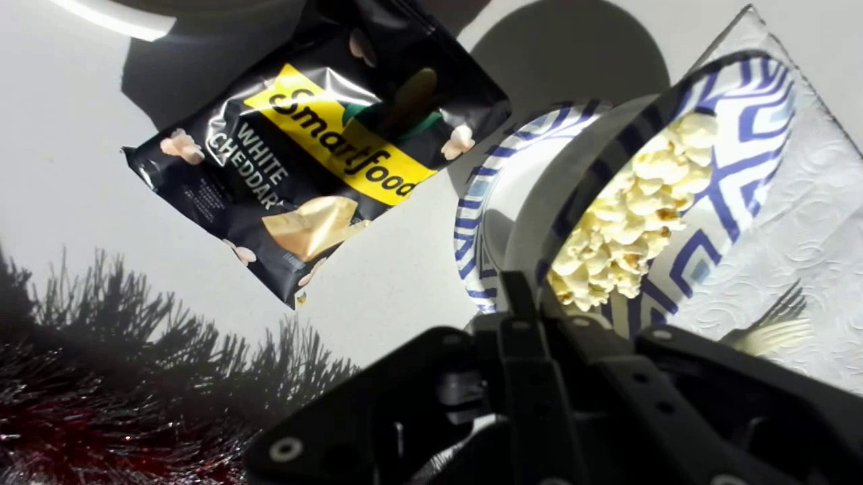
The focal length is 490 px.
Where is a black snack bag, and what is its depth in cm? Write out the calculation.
Position in the image: (324, 148)
Edge pixels: (205, 229), (441, 24)
Size in pixels = √((441 − 205)² + (229 − 24)²) = 313 px
Actual size ≈ 15.5 cm
Depth = focal length × actual size ÷ size in pixels = 490 × 15.5 ÷ 313 = 24.3 cm
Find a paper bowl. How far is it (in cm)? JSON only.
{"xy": [735, 162], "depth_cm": 20.1}
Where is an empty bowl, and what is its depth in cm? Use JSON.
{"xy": [479, 201], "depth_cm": 27.8}
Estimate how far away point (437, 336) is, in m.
0.12
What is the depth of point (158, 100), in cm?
27.2
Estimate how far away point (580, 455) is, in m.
0.08
